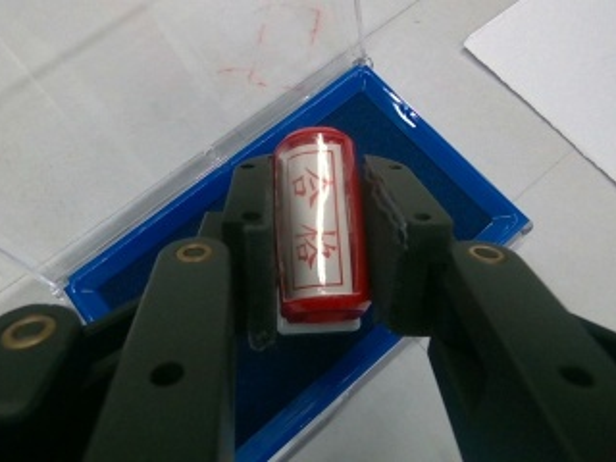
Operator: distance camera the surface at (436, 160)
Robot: ~14.9 cm
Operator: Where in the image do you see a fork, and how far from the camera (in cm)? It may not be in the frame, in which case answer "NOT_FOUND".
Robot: NOT_FOUND
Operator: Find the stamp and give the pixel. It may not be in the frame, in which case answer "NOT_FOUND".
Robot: (320, 228)
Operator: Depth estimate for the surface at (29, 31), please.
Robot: ~17.6 cm
